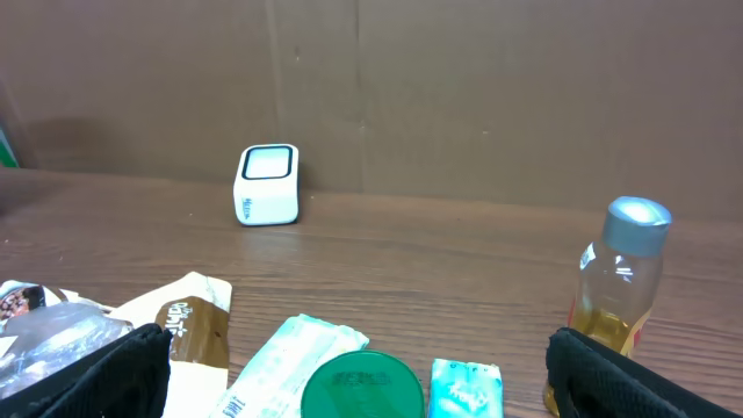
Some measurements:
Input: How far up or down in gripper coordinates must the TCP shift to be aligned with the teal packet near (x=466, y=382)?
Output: 0.155 metres down
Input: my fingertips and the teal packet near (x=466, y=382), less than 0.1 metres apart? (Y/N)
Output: N
